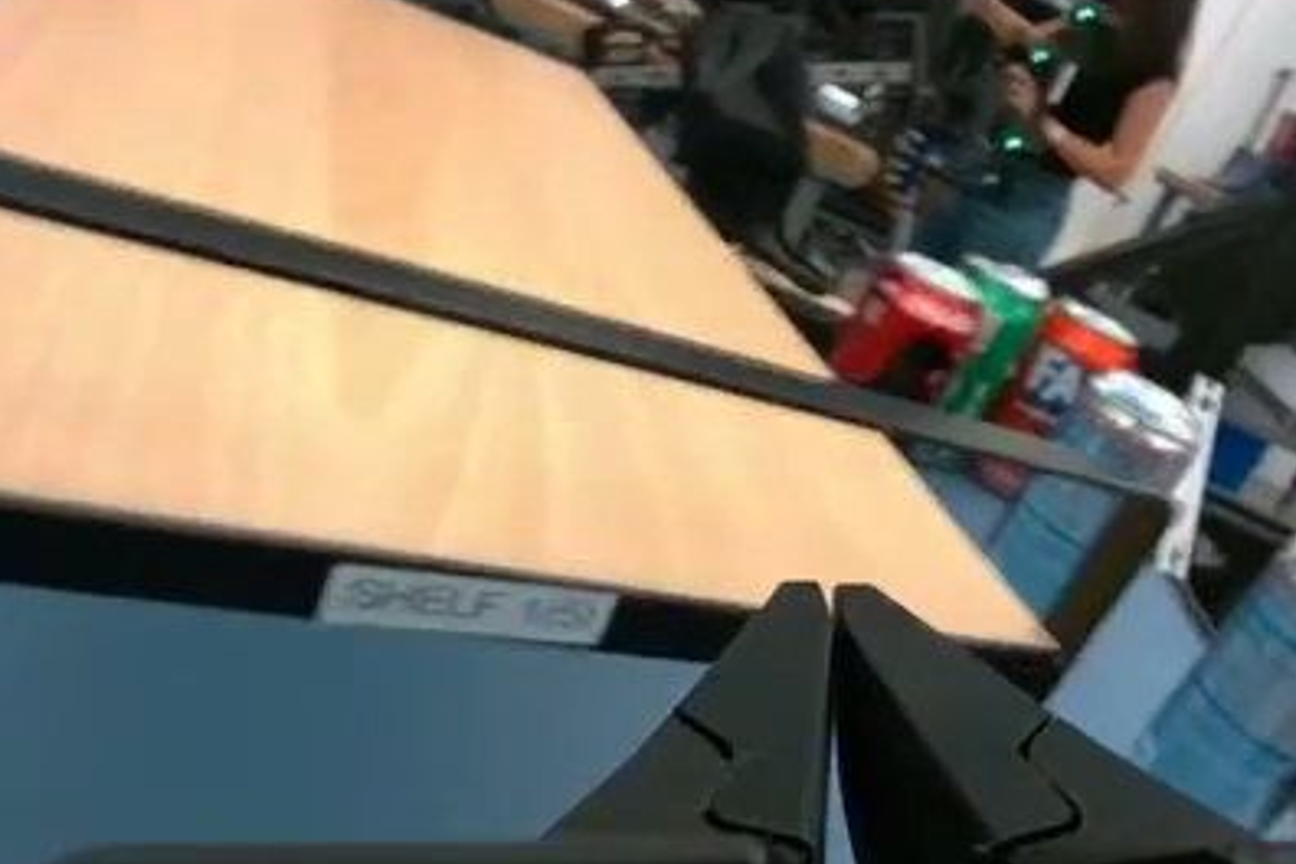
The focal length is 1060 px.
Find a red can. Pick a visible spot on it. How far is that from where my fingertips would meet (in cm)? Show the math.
Where the fingertips would meet: pixel (828, 633), depth ~ 11.0 cm
Red can: pixel (904, 338), depth ~ 58.1 cm
Ahead = object depth - fingertip depth = 58.1 - 11.0 = 47.1 cm
Right of the fingertips ~ 8.5 cm
Down from the fingertips ~ -7.9 cm
Total distance = sqrt(ahead**2 + right**2 + down**2) = sqrt(47.1**2 + 8.5**2 + (-7.9)**2) = 48.5 cm
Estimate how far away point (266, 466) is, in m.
0.136
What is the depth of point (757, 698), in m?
0.078
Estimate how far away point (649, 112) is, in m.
0.620
